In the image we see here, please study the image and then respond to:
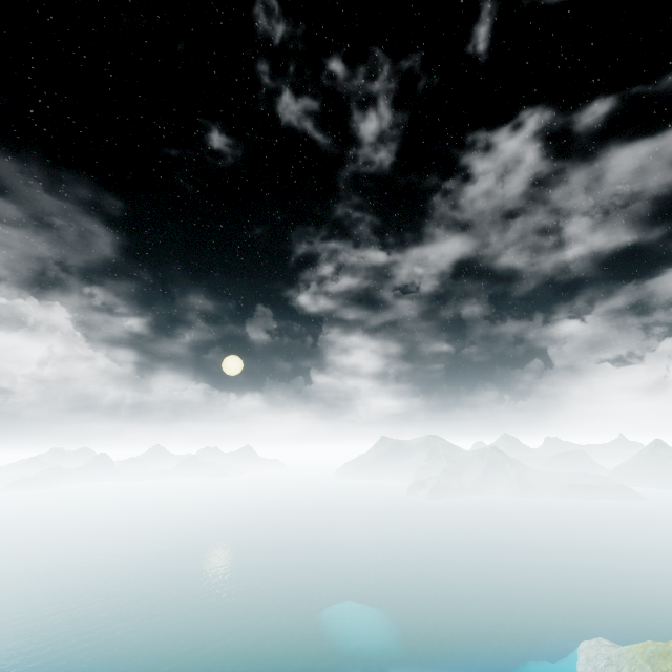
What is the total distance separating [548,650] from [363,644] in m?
42.1

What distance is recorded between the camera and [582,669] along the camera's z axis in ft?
203

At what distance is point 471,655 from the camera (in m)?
77.2

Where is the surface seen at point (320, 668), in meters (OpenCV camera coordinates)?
(-3.42, 74.67, 75.50)

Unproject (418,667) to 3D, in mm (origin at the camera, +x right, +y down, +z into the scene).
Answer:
(17632, 70864, 71875)

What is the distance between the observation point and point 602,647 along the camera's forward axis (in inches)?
2520

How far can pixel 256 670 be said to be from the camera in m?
77.7

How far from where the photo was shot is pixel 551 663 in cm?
6688

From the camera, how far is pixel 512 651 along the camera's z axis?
7725cm

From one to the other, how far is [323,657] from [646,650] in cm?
6244

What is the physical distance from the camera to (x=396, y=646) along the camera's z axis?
77.6 metres

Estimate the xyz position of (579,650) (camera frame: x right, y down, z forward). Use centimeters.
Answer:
(4906, 6347, 6781)

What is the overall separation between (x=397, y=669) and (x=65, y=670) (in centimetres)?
7540

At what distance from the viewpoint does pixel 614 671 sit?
57156 millimetres

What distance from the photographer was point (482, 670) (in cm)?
7100
